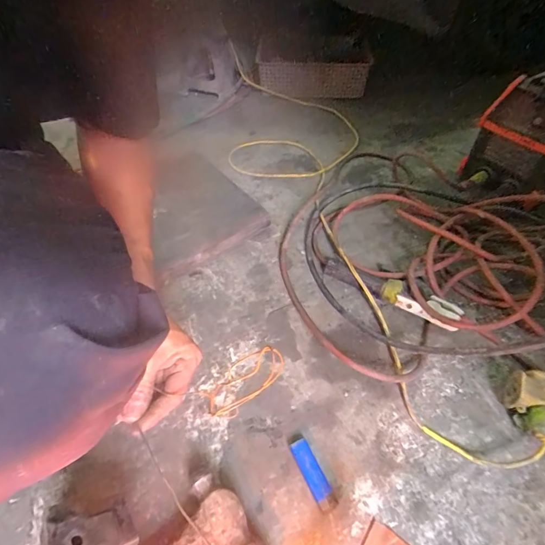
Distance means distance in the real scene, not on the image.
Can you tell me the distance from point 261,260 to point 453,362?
1.175 feet

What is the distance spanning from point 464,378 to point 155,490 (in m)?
0.444

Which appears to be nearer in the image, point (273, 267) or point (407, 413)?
point (407, 413)

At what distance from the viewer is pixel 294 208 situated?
0.756 metres

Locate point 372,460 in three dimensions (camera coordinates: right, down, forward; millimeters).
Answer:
(126, 236, 440)

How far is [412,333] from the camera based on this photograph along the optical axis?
1.845ft

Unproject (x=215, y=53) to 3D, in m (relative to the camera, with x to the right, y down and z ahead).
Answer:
(-0.175, -0.668, 1.066)

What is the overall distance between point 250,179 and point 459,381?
0.570 metres

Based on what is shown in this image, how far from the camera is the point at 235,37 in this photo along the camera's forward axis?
106.9 cm

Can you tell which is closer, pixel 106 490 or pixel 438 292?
pixel 106 490

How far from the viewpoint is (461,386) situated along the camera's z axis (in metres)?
0.504

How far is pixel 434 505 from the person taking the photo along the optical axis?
0.411 metres

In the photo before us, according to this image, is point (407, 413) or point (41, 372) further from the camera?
point (407, 413)

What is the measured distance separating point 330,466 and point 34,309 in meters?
0.413

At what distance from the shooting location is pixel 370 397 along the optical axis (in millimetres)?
491

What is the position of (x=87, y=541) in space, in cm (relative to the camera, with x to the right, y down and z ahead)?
(-16.7, 24.2, 31.4)

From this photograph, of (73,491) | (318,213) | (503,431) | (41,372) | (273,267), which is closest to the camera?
(41,372)

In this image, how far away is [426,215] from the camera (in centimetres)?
72.7

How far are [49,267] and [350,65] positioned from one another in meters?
1.192

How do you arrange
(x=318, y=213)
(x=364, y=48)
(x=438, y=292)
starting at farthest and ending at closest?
1. (x=364, y=48)
2. (x=318, y=213)
3. (x=438, y=292)

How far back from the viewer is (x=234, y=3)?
1053 millimetres

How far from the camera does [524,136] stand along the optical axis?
0.665 m

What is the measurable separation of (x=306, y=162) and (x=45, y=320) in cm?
79.2
